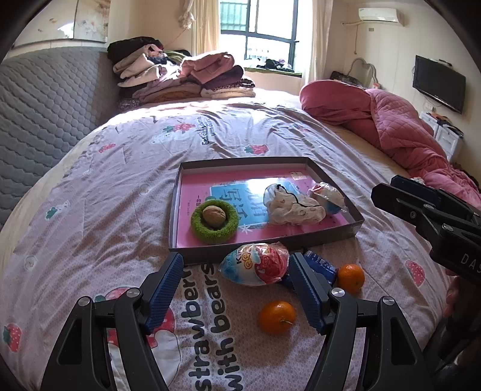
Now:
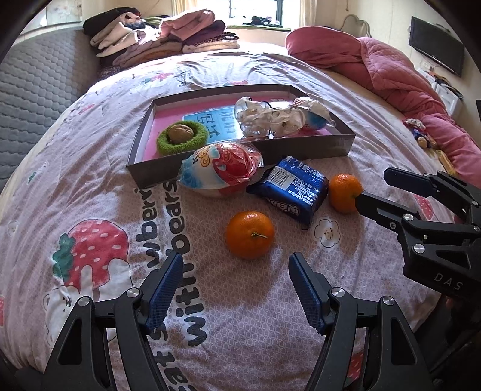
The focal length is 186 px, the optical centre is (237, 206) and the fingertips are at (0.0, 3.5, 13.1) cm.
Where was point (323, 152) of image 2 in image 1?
[335, 238]
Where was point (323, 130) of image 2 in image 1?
[337, 215]
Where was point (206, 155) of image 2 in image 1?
[249, 259]
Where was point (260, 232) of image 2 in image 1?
[287, 319]
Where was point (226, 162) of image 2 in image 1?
[265, 267]
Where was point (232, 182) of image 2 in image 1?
[268, 281]
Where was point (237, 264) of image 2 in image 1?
[266, 337]
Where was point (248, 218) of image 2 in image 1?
[278, 309]
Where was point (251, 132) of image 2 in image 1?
[277, 221]
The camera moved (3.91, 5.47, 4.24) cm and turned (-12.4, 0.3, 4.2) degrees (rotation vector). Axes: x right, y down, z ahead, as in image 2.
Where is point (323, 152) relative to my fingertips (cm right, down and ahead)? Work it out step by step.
In image 1: (335, 238)
Lens distortion: too large to triangulate
Estimated depth ~ 22.4 cm
Right of the camera ~ 11.6 cm
Down from the camera ~ -7.3 cm
Offset = (right, down, depth) - fingertips = (11.6, -7.3, 22.4) - (0.0, 3.5, 13.1) = (11.6, -10.8, 9.3) cm
Would the fingertips close on that exact spot? no
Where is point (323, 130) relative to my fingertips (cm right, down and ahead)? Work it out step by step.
In image 1: (337, 215)
Lens distortion: too large to triangulate
Estimated depth ~ 26.0 cm
Right of the camera ~ 13.8 cm
Down from the camera ~ -12.2 cm
Offset = (right, down, depth) - fingertips = (13.8, -12.2, 26.0) - (0.0, 3.5, 13.1) = (13.8, -15.7, 12.9) cm
Would the fingertips close on that exact spot? no
